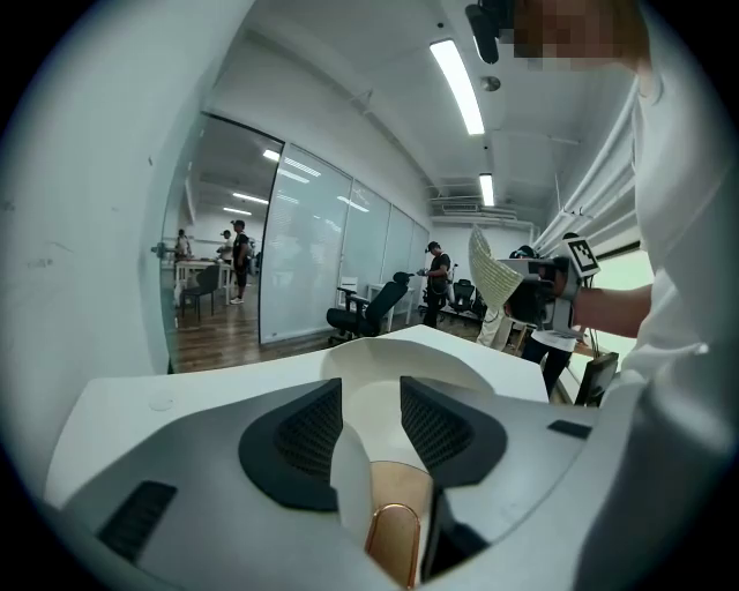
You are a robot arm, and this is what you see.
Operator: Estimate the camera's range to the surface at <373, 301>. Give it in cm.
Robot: 212 cm
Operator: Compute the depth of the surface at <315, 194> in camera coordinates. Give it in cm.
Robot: 205 cm
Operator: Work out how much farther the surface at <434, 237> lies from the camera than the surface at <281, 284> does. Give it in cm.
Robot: 296 cm
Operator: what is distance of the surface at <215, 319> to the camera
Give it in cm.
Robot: 216 cm
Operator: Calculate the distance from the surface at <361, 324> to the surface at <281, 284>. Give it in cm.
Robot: 110 cm
